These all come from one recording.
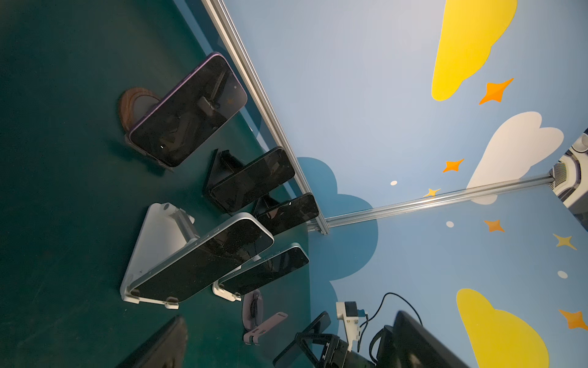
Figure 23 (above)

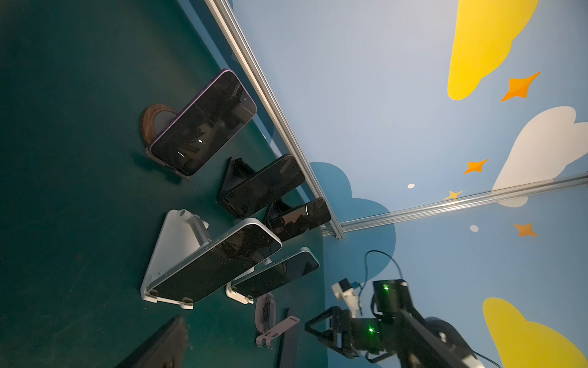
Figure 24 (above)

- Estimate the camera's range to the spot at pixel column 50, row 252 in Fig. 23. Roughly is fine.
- roughly 170mm
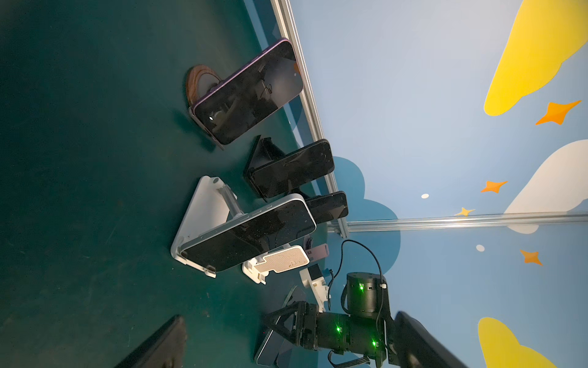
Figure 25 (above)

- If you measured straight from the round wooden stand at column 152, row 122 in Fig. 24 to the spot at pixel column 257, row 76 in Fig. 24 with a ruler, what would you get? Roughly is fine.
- roughly 250mm
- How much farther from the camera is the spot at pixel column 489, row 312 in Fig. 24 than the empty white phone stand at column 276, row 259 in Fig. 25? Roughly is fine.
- 279mm
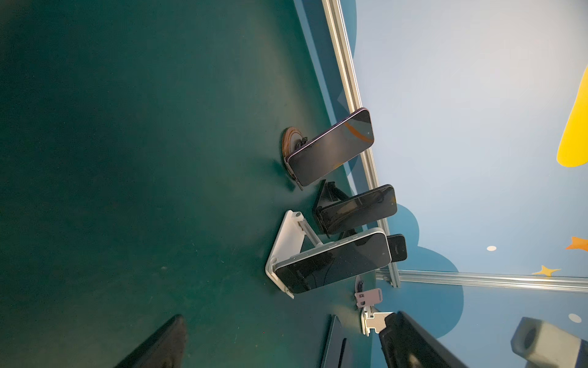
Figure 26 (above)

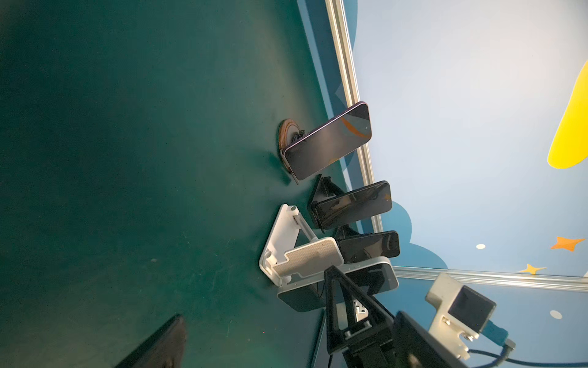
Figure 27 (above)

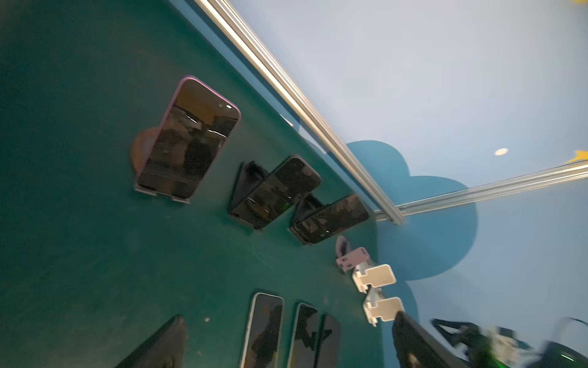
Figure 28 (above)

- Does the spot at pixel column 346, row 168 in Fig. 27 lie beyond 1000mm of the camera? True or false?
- false
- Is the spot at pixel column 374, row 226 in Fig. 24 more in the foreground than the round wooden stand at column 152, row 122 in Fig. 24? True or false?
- false
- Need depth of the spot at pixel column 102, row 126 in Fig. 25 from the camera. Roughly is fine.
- roughly 177mm
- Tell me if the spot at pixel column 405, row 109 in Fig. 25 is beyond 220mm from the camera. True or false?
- true
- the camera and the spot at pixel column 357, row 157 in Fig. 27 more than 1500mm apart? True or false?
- false
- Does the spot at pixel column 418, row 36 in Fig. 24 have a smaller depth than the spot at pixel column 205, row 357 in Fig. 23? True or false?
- false
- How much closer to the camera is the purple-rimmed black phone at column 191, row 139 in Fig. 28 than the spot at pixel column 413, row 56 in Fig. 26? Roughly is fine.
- 215mm
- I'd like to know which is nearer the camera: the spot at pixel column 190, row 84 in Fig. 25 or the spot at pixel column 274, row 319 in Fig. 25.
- the spot at pixel column 190, row 84 in Fig. 25
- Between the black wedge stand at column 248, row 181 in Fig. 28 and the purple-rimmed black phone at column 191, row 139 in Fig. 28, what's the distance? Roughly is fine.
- roughly 166mm
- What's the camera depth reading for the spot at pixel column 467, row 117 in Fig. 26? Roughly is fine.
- roughly 482mm
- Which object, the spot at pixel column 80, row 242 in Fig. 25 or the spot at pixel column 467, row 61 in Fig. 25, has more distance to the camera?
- the spot at pixel column 467, row 61 in Fig. 25
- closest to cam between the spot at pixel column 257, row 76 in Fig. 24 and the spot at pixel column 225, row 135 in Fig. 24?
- the spot at pixel column 225, row 135 in Fig. 24
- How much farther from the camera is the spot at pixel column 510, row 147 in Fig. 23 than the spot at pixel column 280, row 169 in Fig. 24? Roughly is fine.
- 294mm
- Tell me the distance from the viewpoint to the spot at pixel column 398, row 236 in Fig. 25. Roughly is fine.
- roughly 875mm
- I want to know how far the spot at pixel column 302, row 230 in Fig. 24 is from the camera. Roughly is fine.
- roughly 519mm
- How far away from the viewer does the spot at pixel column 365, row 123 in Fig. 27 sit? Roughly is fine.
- roughly 315mm
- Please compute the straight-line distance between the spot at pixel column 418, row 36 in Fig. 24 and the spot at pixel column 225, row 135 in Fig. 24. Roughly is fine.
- roughly 439mm
